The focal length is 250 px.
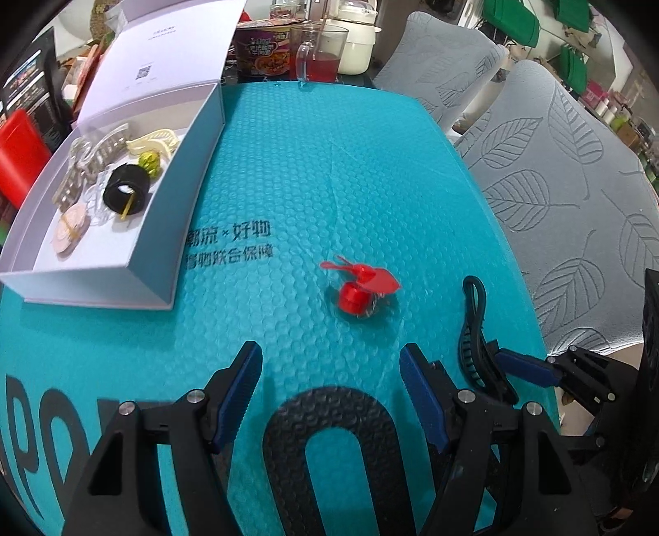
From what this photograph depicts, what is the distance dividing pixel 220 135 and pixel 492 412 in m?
0.311

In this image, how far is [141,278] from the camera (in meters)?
0.110

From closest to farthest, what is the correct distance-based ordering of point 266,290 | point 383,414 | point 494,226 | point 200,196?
1. point 383,414
2. point 266,290
3. point 200,196
4. point 494,226

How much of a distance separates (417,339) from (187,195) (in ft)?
0.653

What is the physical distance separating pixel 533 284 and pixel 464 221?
0.164 meters

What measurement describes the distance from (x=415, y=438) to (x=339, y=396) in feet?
0.194

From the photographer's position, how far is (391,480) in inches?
4.64

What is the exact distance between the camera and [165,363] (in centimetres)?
13.1

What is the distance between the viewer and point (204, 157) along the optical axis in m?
0.190

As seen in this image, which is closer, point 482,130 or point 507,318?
point 507,318

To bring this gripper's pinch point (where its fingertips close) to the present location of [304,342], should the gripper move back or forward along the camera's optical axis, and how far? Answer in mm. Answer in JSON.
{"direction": "forward", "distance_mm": 21}

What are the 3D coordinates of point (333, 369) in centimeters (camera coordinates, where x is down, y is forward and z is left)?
(5.5, 14.6, -0.3)

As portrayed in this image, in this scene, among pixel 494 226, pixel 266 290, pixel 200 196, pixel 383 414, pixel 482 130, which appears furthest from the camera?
pixel 482 130

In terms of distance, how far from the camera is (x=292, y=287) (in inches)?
6.50

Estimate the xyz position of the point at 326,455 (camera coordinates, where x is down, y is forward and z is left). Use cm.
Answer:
(10.4, 12.3, 0.1)

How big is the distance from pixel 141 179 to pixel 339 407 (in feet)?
0.740

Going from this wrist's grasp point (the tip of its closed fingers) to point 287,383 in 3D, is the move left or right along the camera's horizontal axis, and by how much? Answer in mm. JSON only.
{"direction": "left", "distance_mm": 24}

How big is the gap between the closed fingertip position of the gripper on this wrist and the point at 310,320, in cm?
3.0

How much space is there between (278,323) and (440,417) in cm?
11.1

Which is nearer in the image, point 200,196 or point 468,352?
point 468,352

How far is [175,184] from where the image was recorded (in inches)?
5.58

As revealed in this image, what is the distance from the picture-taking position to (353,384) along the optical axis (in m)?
0.144

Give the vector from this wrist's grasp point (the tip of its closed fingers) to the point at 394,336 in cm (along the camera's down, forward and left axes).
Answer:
(0.3, 3.0, -4.4)

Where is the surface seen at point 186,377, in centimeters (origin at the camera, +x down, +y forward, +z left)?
(6.1, 13.0, 8.7)

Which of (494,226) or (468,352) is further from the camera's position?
(494,226)

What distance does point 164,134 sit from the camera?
0.627 ft

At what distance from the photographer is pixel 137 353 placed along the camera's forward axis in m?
0.129
